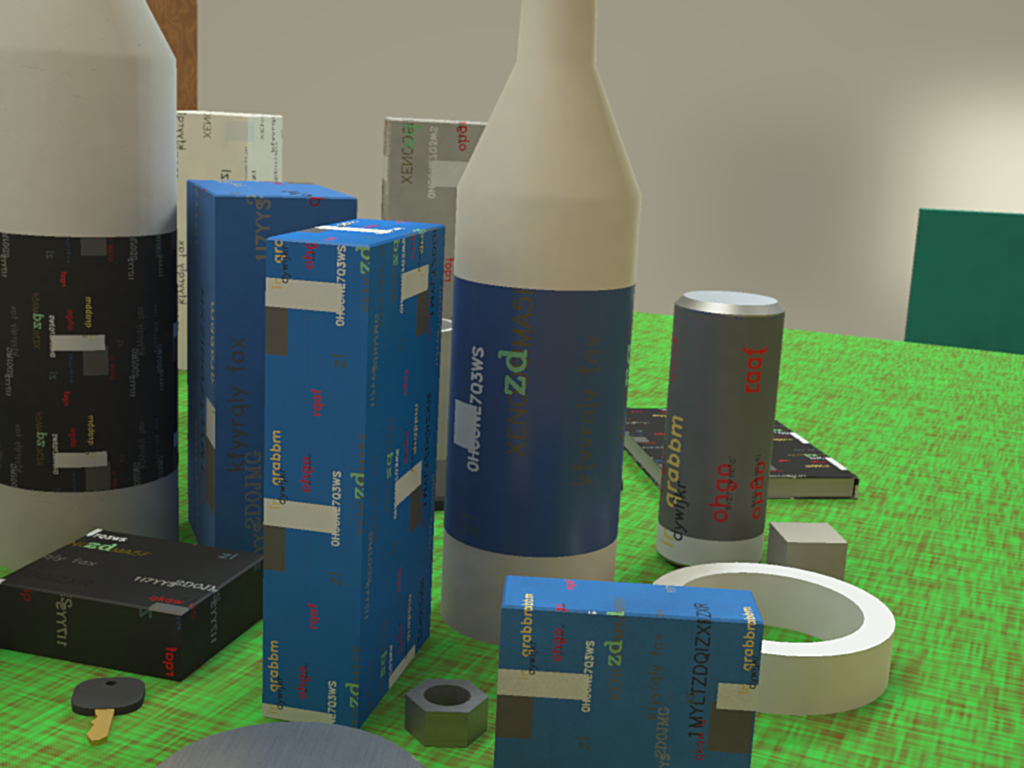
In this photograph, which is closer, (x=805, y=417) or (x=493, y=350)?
(x=493, y=350)

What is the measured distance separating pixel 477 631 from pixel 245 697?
10.5 centimetres

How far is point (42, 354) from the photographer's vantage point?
0.561 metres

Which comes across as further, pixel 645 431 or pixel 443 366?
pixel 645 431

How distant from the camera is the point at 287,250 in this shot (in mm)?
423

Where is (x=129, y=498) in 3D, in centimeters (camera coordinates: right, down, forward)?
(-17.6, 5.3, 58.8)

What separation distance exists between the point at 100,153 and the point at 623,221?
22.7cm

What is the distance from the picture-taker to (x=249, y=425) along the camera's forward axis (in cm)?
57.4

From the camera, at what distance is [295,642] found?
45.1 centimetres

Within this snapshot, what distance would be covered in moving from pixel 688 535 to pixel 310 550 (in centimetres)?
23.7

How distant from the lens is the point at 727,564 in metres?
0.572

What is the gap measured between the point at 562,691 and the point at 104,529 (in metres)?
0.271

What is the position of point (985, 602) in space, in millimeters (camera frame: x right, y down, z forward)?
(225, 104, 609)

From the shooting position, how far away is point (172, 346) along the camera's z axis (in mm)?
601

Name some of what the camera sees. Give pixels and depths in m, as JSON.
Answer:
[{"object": "box", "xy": [132, 603], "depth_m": 0.485}, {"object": "key", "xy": [106, 703], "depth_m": 0.459}]

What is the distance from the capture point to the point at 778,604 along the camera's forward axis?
565 millimetres

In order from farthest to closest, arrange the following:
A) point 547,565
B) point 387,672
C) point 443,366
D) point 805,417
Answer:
point 805,417, point 443,366, point 547,565, point 387,672

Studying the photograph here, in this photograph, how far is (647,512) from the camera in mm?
721
